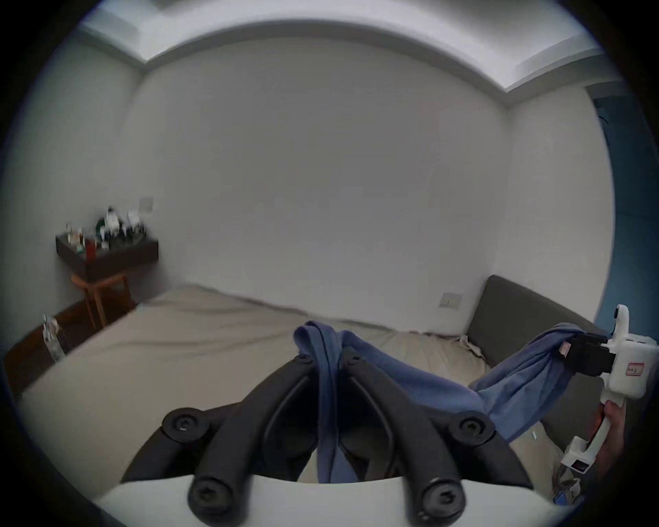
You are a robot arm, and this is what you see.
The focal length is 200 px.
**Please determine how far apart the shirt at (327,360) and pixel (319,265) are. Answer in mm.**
949 mm

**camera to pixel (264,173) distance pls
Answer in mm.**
926 mm

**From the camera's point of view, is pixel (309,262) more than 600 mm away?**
Yes

